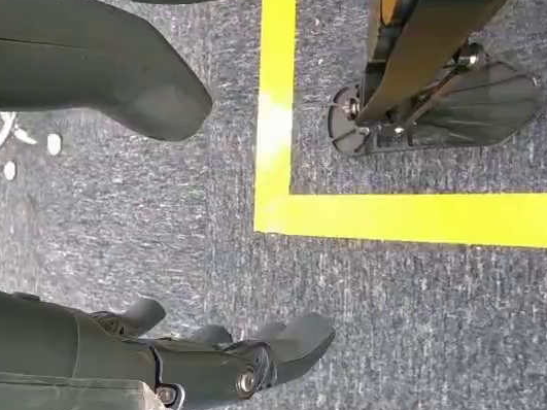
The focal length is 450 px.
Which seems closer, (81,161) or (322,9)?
(322,9)

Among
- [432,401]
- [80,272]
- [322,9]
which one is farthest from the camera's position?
[80,272]

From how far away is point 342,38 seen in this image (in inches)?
27.34

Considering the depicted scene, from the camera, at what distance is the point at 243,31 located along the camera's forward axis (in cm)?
78.6

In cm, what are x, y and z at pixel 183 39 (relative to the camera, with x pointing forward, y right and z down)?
(85.6, -17.4, -32.0)

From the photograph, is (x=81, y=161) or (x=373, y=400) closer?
(x=373, y=400)

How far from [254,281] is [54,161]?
0.645 m

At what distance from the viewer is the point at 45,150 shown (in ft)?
3.515

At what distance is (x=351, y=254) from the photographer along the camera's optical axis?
2.179ft

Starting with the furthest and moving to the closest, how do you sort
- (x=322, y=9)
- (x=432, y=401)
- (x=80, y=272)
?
(x=80, y=272)
(x=322, y=9)
(x=432, y=401)

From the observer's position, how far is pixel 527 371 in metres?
0.554

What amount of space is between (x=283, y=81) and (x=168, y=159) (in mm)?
273

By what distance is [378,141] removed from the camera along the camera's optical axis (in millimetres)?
647

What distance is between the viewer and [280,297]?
2.357 ft

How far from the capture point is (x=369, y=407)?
641 mm

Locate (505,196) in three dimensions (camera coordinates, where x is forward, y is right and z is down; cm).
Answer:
(57.6, 27.6, -1.0)

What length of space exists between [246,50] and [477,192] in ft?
1.422

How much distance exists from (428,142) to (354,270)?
0.200m

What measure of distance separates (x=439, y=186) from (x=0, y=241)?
1130mm

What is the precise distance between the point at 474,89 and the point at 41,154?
0.974m

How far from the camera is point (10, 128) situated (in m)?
1.159

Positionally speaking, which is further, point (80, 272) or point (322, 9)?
point (80, 272)

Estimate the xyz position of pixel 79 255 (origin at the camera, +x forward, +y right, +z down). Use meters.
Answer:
(0.979, -0.448, 0.118)
